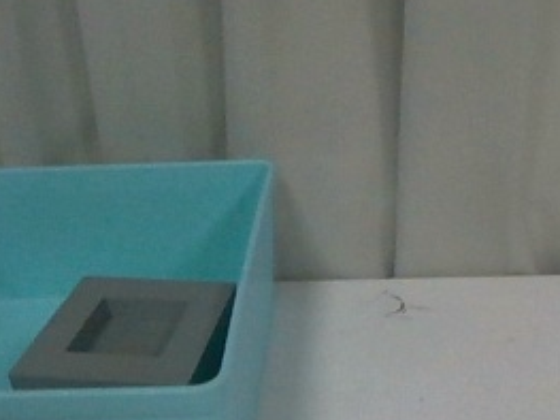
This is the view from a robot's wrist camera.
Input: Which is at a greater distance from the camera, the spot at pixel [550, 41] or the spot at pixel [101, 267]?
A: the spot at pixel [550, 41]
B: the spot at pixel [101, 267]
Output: B
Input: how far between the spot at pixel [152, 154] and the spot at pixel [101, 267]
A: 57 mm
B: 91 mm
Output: B
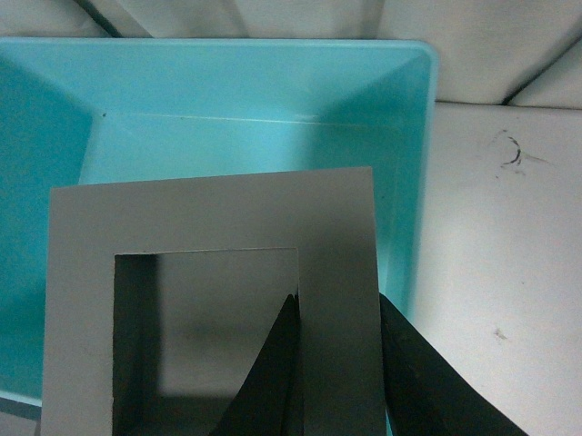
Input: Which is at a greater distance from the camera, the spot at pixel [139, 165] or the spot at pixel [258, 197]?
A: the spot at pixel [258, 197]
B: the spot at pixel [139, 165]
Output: B
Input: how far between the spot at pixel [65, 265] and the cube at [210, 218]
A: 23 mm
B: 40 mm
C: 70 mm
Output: B
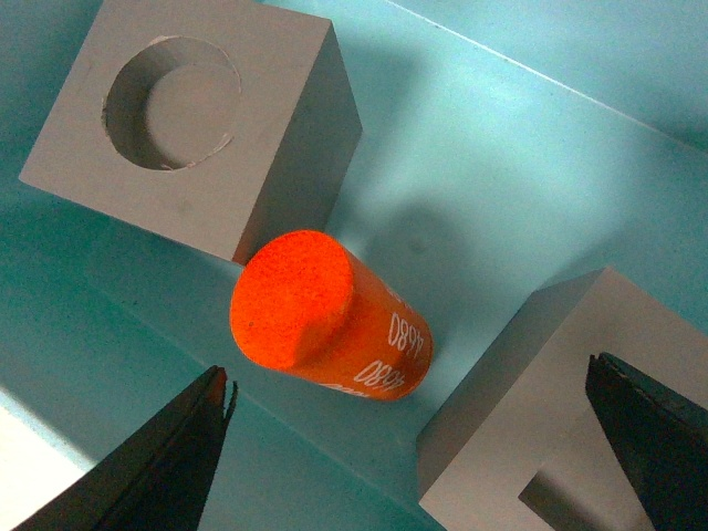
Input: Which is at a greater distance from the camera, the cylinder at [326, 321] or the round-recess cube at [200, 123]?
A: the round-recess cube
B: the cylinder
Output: A
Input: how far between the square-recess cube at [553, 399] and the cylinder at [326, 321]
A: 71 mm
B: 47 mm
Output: A
